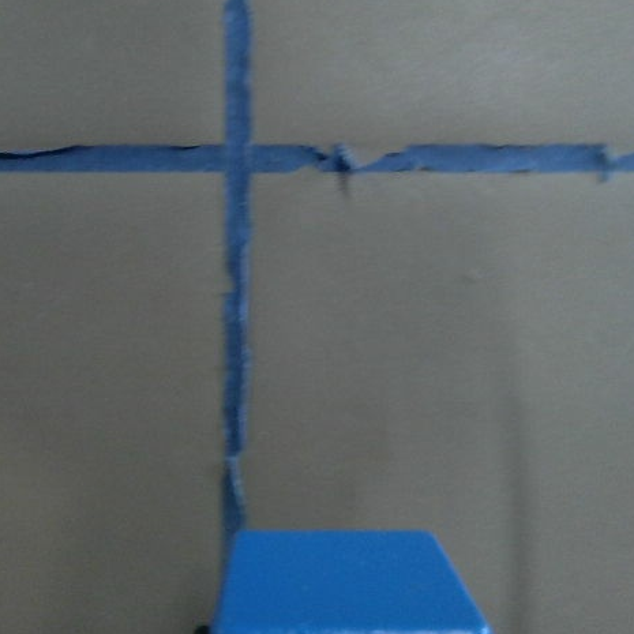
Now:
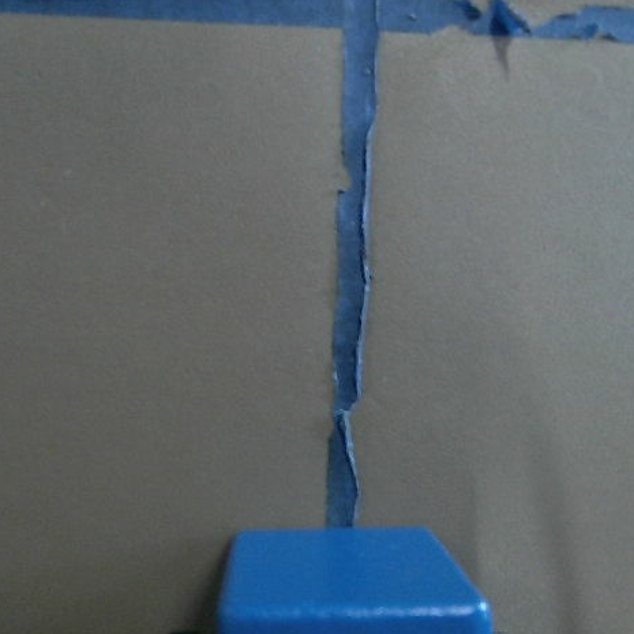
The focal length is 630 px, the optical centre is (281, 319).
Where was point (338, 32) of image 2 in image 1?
[220, 174]
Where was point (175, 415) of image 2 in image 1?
[104, 464]
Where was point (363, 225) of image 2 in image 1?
[241, 318]
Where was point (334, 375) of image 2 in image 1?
[223, 431]
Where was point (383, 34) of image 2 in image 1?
[253, 175]
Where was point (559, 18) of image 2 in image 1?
[389, 156]
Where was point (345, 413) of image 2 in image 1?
[232, 459]
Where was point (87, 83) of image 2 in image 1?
[38, 220]
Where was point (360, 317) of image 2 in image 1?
[241, 386]
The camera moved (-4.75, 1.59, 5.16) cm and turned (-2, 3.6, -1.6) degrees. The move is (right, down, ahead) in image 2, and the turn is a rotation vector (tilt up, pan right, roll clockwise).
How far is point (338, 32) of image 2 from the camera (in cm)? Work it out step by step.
Match in image 1: (220, 174)
Lens distortion: small
With the camera's turn undone = (220, 174) rotated by (2, -3.6, 1.6) degrees = (183, 147)
Parallax in x = 183 - 338 = -155 px
Pixels from centre = 183 - 281 = -98 px
Depth = (focal length * move right - pixels from centre * move ahead) / parallax = (630 * (-4.75) - (-98) * 5.16) / (-155) = (-2992.5 - (-505.68)) / (-155) = -2486.82 / (-155) = 16.0 cm
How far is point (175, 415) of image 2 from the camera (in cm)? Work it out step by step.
Match in image 1: (104, 464)
Lens distortion: small
With the camera's turn undone = (104, 464) rotated by (2, -3.6, 1.6) degrees = (58, 438)
Parallax in x = 58 - 175 = -117 px
Pixels from centre = 58 - 281 = -223 px
Depth = (focal length * move right - pixels from centre * move ahead) / parallax = (630 * (-4.75) - (-223) * 5.16) / (-117) = (-2992.5 - (-1150.68)) / (-117) = -1841.82 / (-117) = 15.7 cm
